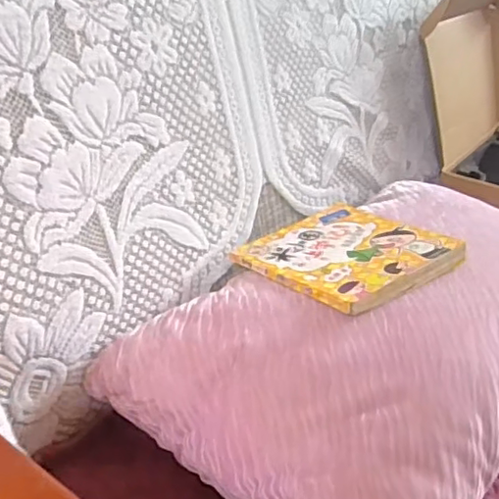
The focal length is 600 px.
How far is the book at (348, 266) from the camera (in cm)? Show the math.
Edges: (232, 261), (465, 247)
Real span ≈ 26.6 cm
Apparent span = √((465 - 232)² + (261 - 247)²) = 233 px
Depth = focal length · real span / apparent span = 600 · 26.6 / 233 = 68.5 cm
